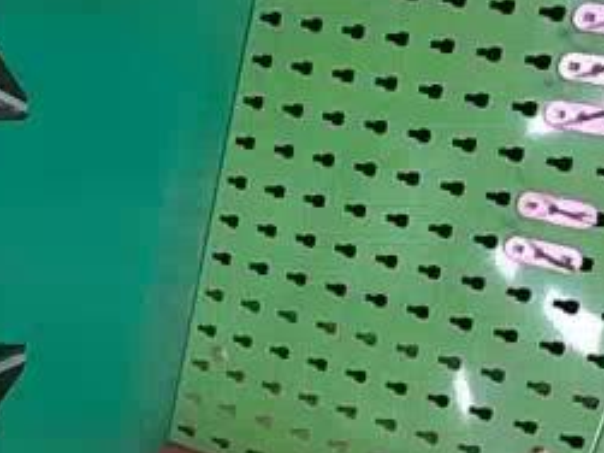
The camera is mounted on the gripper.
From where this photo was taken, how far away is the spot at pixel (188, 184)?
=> ~0.620 meters
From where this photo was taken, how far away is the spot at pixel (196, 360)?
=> ~0.748 meters
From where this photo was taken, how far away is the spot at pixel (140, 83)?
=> ~0.457 meters
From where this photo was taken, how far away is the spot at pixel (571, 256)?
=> ~0.647 meters
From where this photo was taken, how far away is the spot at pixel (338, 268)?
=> ~0.698 meters
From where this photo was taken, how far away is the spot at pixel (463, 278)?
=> ~0.676 meters
